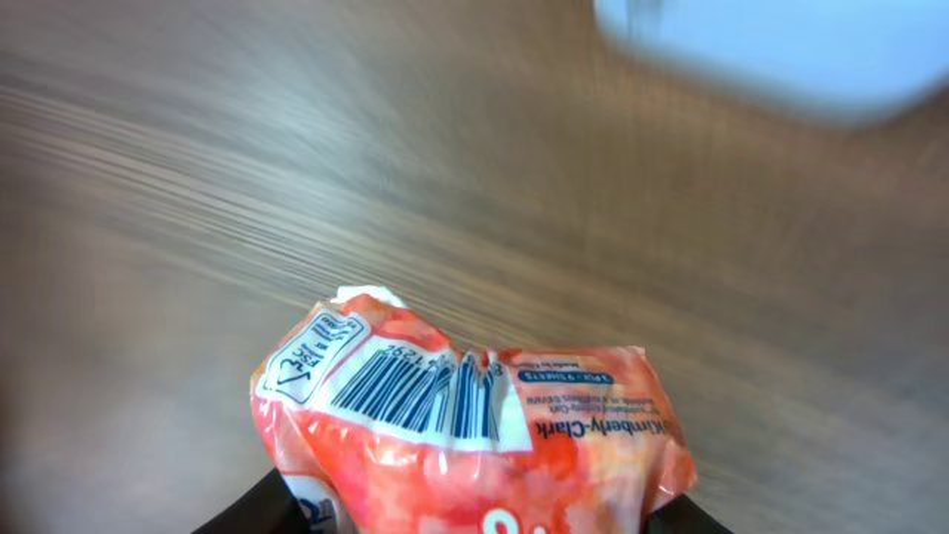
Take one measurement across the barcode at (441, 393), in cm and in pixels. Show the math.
True size ≈ 2.0 cm
Opposite edges: (347, 382), (493, 400)
Apparent size = √((493 - 347)² + (400 - 382)²) = 147 px
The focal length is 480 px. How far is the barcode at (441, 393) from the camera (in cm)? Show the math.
Depth = focal length × true size / apparent size = 480 × 2.0 / 147 = 6.5 cm
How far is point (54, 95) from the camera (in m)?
0.20
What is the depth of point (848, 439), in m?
0.15
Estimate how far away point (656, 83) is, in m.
0.16
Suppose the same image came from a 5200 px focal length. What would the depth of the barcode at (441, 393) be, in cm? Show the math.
Depth = focal length × true size / apparent size = 5200 × 2.0 / 147 = 70.7 cm
